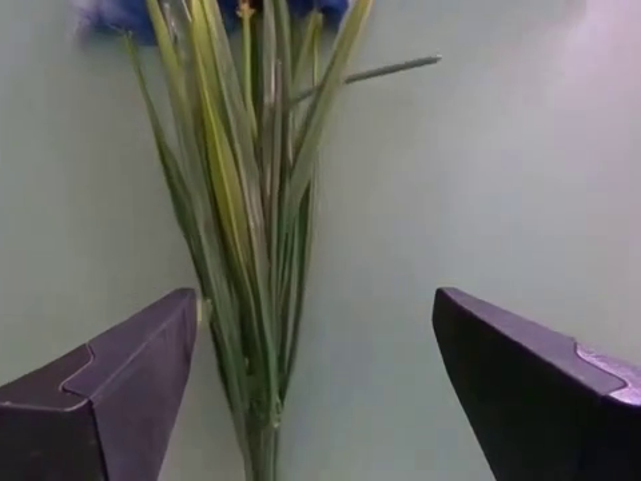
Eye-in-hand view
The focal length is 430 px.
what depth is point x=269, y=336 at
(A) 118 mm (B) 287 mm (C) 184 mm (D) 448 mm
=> A
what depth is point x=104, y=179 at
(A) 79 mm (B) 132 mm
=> B
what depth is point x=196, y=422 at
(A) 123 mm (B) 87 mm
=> A
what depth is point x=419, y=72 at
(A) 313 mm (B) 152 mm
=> B
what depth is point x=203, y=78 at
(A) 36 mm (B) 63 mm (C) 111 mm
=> C
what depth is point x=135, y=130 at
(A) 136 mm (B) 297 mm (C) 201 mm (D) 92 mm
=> A
